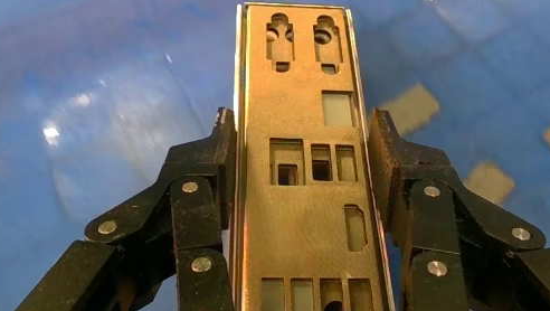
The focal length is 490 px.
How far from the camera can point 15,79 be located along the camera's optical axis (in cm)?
28.0

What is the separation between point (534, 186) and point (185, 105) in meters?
0.175

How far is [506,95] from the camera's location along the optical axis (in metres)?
0.246

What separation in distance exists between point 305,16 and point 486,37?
130 millimetres

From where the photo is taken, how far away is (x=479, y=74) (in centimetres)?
25.6

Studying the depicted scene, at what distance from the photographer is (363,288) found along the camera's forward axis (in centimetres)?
14.1

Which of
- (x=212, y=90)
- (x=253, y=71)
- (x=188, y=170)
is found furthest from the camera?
(x=212, y=90)

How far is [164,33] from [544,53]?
21.8 centimetres

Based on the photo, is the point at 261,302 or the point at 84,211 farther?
the point at 84,211

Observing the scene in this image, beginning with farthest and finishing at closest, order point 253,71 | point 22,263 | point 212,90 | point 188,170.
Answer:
point 212,90
point 22,263
point 253,71
point 188,170

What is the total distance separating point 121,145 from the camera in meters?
0.248

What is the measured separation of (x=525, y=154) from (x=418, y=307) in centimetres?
16.8

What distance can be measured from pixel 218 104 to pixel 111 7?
0.113 metres

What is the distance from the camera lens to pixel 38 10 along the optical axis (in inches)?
12.13

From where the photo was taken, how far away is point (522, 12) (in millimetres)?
278

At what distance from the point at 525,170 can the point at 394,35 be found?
10.5 cm

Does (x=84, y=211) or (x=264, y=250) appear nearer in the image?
(x=264, y=250)

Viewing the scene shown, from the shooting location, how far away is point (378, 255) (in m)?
0.145

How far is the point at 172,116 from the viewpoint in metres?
0.256

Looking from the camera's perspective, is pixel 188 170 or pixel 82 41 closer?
pixel 188 170

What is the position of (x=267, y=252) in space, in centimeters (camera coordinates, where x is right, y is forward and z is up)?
(-0.2, 14.6, -2.8)

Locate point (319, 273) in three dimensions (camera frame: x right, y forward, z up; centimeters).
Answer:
(1.3, 14.2, -3.4)

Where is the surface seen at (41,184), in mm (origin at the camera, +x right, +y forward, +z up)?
(-114, 240, -14)
